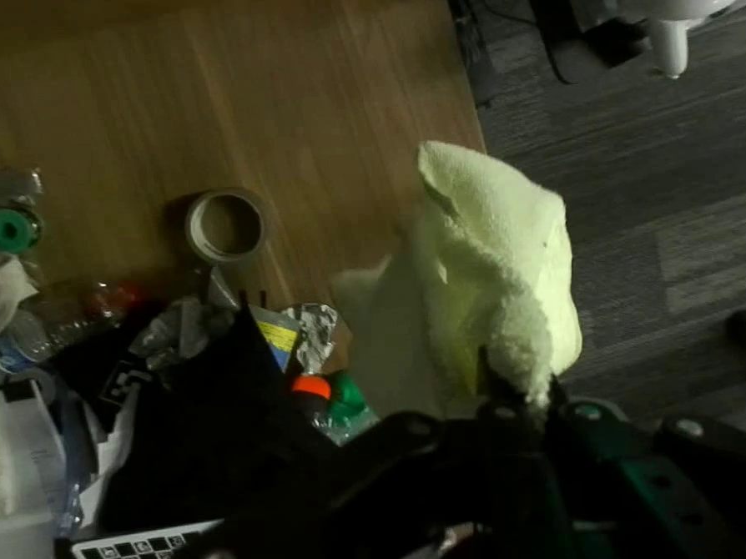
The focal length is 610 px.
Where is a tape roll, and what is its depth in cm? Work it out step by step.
Position in the image: (225, 222)
Edges: (185, 232), (262, 219)
Apparent span = sqrt((262 - 185)**2 + (232 - 219)**2) = 78 px
True span ~ 8.8 cm
Distance from the camera = focal length * true span / apparent span = 610 * 8.8 / 78 = 68.8 cm
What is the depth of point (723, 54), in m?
1.478
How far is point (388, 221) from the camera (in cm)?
74.3
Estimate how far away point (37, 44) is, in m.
0.659
